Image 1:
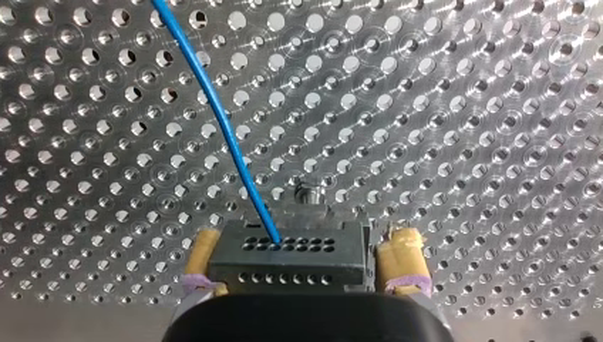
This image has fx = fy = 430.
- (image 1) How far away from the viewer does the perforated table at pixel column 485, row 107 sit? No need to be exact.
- Approximately 238 mm.
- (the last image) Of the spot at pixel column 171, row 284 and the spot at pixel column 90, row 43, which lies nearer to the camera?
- The spot at pixel column 90, row 43.
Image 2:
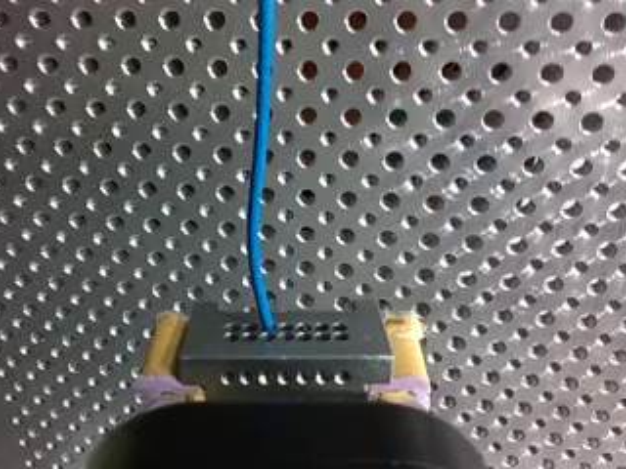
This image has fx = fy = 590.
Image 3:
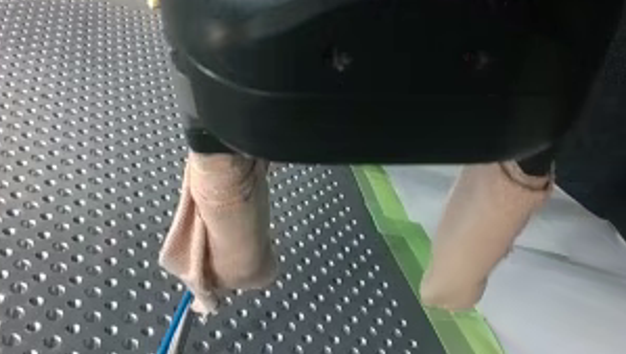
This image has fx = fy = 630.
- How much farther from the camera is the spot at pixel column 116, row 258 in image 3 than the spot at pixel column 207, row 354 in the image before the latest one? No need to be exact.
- 294 mm.
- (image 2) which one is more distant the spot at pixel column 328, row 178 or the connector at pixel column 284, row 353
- The spot at pixel column 328, row 178.
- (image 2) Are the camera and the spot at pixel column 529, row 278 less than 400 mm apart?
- Yes.
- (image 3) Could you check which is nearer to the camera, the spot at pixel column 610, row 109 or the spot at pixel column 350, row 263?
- The spot at pixel column 350, row 263.
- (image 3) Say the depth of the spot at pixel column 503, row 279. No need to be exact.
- Approximately 547 mm.
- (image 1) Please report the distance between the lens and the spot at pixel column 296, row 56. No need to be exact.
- Approximately 228 mm.
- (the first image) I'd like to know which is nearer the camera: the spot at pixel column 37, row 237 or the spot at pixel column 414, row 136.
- The spot at pixel column 414, row 136.
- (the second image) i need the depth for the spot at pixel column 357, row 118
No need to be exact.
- Approximately 270 mm.
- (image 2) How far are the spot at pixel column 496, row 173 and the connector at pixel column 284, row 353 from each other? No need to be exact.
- Approximately 187 mm.
